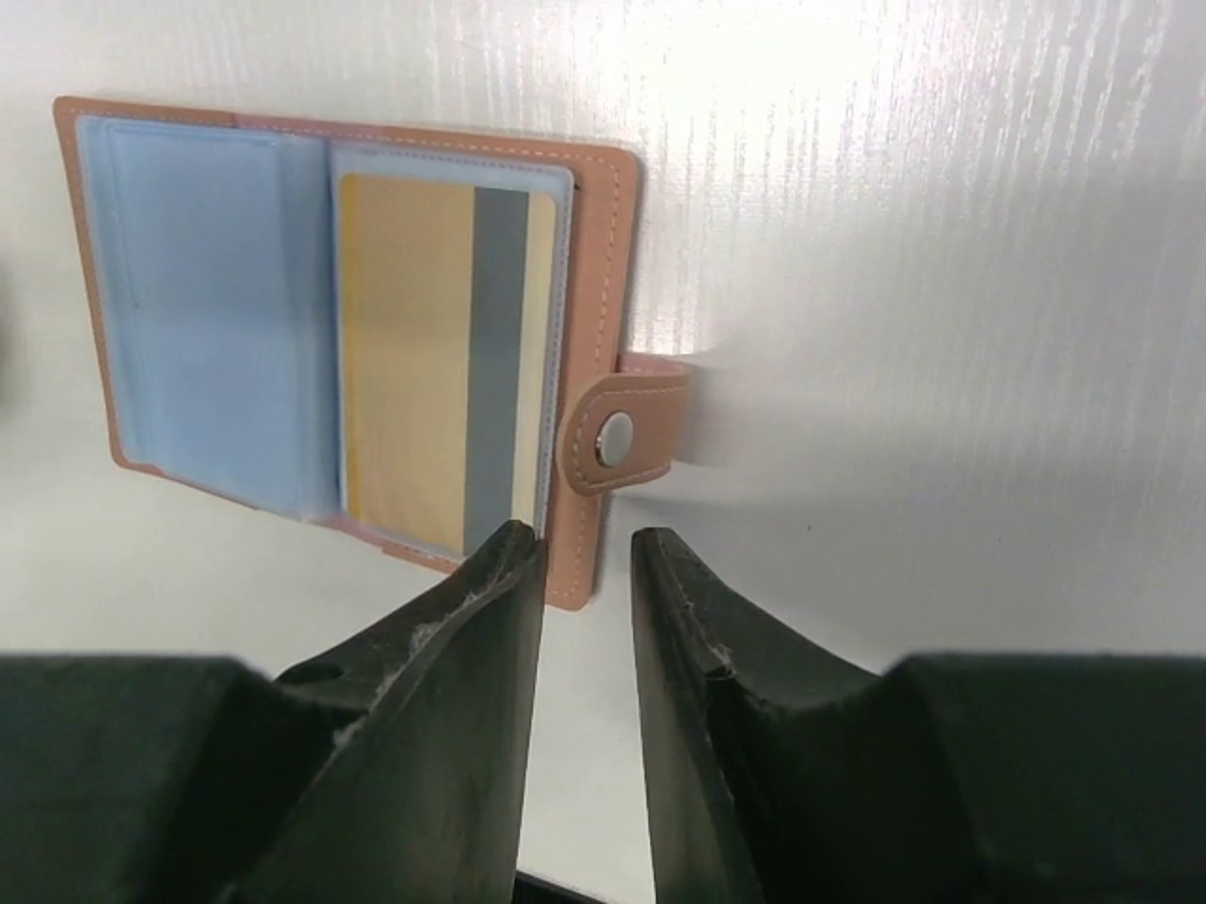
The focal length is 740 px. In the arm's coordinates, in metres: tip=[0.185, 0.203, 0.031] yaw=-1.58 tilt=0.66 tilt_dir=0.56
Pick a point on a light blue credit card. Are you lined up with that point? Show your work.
Light blue credit card: at (198, 283)
Going straight down, the gripper lands at: (636, 503)
Gap right in the image ≈ -0.111 m
Gap up in the image ≈ 0.046 m
Image right, in the arm's axes = (cos(yaw), sin(yaw)) = (cos(-1.58), sin(-1.58)) = (-0.009, -1.000)
Image up, in the arm's axes = (-sin(yaw), cos(yaw)) = (1.000, -0.009)
Move = gap right × image right + gap up × image up = -0.111 × (-0.009, -1.000) + 0.046 × (1.000, -0.009) = (0.047, 0.111) m
New position = tip + move = (0.185, 0.203) + (0.047, 0.111) = (0.232, 0.314) m
Distance to move = √(0.047² + 0.111²) = 0.121 m
Lined up (within 0.02 m)? 0.121 ≥ 0.02, so no
